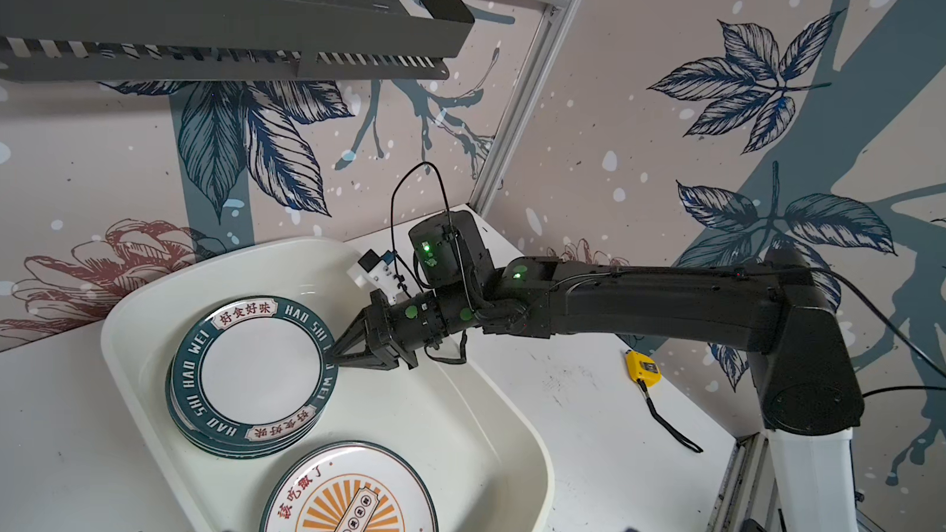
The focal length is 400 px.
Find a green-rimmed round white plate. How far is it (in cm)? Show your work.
Position in the image: (254, 375)
Endpoints: (216, 309), (291, 434)
Size in pixels = sqrt((291 - 216)^2 + (434 - 309)^2) = 146 px
Real size: about 18.4 cm
Depth = focal length * real size / size in pixels = 400 * 18.4 / 146 = 50.4 cm
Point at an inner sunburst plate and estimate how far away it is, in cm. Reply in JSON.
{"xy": [348, 524], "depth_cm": 42.2}
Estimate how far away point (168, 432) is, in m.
0.417
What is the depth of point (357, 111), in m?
0.601
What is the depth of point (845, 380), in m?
0.290
